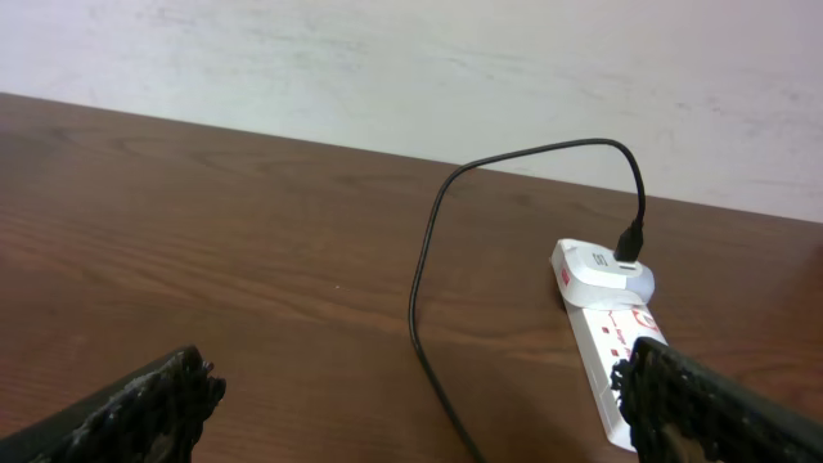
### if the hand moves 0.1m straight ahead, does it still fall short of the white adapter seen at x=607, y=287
yep

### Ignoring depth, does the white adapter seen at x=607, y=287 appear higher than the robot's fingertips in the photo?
yep

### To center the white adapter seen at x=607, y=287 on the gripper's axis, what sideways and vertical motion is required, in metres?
0.157m right, then 0.107m down

